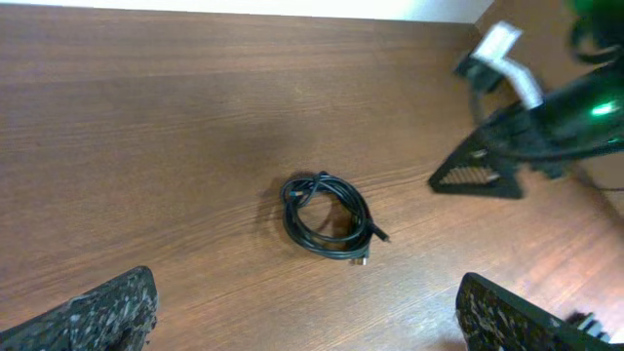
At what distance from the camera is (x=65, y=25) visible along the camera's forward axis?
0.462 meters

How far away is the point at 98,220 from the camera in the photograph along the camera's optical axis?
0.361 m

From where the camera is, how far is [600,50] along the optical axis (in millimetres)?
239

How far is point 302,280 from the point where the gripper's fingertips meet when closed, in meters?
0.335

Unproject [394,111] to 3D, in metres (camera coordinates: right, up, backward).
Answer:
(0.165, 0.130, -0.639)

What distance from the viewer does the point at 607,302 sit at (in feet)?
1.979

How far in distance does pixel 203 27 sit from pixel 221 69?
0.099 meters

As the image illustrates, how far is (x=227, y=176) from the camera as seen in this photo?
0.443 metres

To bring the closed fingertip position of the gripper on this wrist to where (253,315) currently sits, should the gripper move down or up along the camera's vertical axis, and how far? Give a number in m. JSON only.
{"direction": "down", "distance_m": 0.131}

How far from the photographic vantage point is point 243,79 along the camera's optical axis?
0.535 meters

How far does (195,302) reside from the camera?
0.358 m

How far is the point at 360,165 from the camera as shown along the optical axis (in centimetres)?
54.0

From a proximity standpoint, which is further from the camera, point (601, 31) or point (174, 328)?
point (174, 328)

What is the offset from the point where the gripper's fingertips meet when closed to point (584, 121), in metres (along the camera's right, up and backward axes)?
(0.212, 0.076, -0.148)

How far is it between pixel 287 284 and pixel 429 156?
377 millimetres

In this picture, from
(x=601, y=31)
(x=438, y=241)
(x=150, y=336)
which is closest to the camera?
(x=601, y=31)

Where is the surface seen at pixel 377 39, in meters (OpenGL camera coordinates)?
(0.152, 0.320, -0.738)

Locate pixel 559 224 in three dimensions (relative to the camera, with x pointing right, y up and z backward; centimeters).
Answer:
(52.1, -10.3, -66.2)

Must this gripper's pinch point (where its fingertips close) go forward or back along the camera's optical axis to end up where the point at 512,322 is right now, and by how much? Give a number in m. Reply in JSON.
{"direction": "back", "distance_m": 0.023}

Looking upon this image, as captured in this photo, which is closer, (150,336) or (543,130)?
(543,130)

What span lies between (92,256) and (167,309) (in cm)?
10.0

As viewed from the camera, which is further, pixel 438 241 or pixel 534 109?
pixel 438 241

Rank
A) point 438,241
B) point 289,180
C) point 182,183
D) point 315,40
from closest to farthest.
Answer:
point 182,183 < point 289,180 < point 438,241 < point 315,40

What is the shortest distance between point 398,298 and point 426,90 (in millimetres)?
474

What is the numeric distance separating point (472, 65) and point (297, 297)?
324 mm

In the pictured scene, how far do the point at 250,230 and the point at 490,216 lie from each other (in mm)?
457

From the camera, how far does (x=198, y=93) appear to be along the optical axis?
19.29 inches
